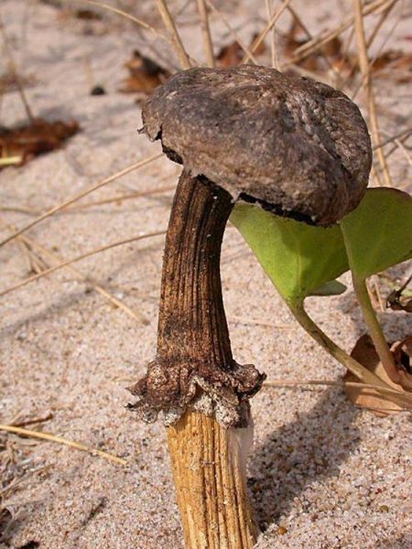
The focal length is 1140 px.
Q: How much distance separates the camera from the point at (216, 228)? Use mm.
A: 202 millimetres
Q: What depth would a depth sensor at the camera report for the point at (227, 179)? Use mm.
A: 185 millimetres
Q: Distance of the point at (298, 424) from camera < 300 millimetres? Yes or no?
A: yes
